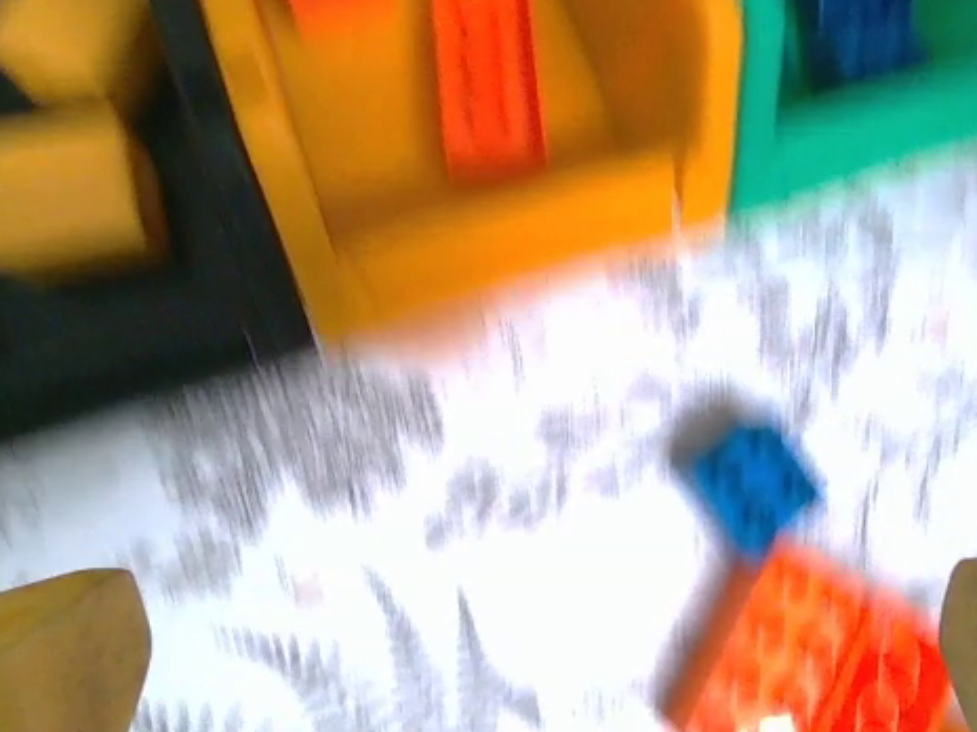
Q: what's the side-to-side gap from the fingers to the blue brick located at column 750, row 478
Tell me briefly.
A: 63 millimetres right, roughly.
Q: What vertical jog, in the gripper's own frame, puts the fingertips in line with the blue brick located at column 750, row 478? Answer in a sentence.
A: The up/down move of the end effector in its own frame that lines it up with the blue brick located at column 750, row 478 is 78 millimetres down.
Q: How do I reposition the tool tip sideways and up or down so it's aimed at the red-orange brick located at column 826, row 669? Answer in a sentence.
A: Shift 83 millimetres right and 124 millimetres down.
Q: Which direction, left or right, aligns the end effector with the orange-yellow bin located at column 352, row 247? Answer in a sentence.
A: That's left.
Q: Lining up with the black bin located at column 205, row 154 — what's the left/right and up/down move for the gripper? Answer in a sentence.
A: The offset is 71 millimetres left and 24 millimetres up.
